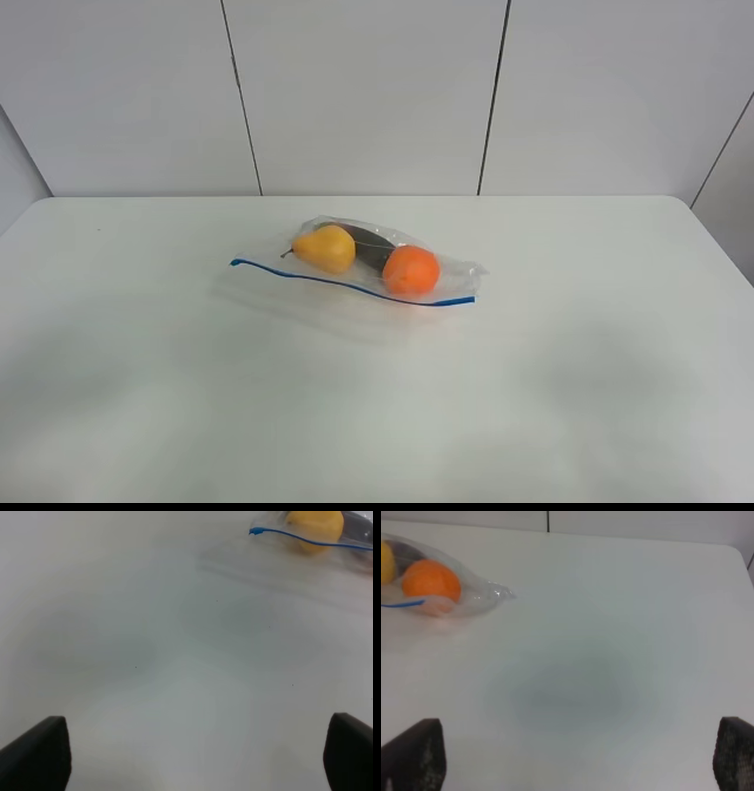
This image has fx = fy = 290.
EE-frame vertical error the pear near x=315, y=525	Up 8 centimetres
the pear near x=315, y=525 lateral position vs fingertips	Right 18 centimetres
